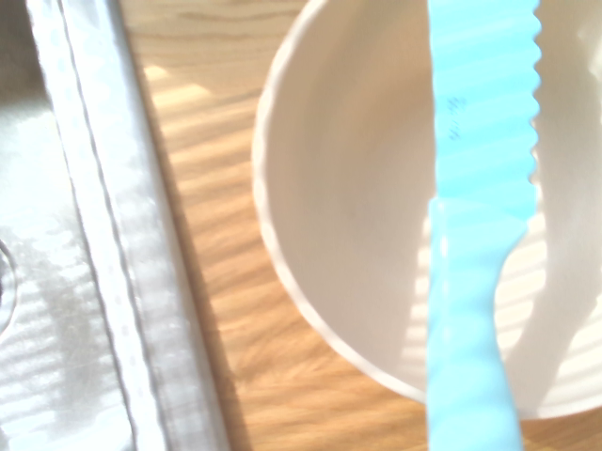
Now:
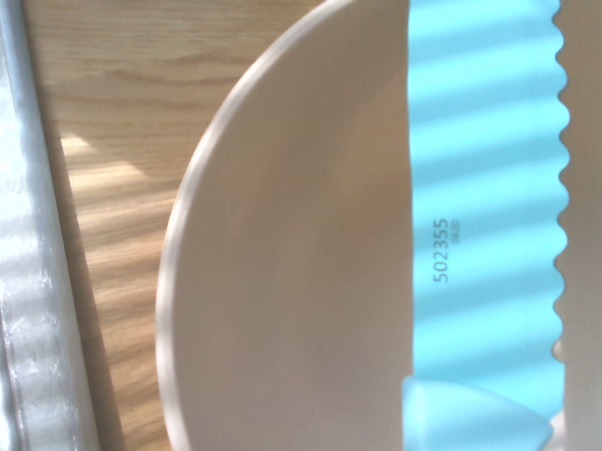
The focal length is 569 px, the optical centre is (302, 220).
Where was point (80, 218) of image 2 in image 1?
[163, 128]
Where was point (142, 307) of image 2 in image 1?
[214, 192]
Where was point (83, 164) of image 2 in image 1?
[162, 87]
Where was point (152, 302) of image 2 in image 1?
[221, 189]
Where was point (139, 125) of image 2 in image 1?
[204, 55]
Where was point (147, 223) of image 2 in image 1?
[214, 130]
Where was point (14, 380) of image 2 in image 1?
[126, 245]
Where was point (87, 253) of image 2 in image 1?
[171, 153]
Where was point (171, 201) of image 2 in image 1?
[231, 113]
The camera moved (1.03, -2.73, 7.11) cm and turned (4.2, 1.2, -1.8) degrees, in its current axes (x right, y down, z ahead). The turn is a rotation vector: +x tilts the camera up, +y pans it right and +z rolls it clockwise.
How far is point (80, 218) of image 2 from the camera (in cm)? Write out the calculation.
Match in image 1: (163, 128)
Lens distortion: small
With the camera's turn undone = (163, 128) rotated by (-4.2, -1.2, 1.8) degrees = (154, 166)
Shift in x = 154 - 80 = 74 px
Pixels from centre = 154 - 302 = -148 px
Depth = (focal length * move right - pixels from centre * move ahead) / shift = (569 * 1.03 - (-148) * 7.11) / 74 = (586.07 - (-1052.28)) / 74 = 1638.35 / 74 = 22.1 cm
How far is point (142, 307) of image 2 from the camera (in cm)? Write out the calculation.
Match in image 1: (214, 192)
Lens distortion: small
With the camera's turn undone = (214, 192) rotated by (-4.2, -1.2, 1.8) degrees = (202, 231)
Shift in y = 231 - 307 = -76 px
Pixels from centre = 231 - 220 = 11 px
Depth = (focal length * move down - pixels from centre * move ahead) / shift = (569 * (-2.73) - 11 * 7.11) / (-76) = (-1553.37 - 78.21) / (-76) = -1631.58 / (-76) = 21.5 cm
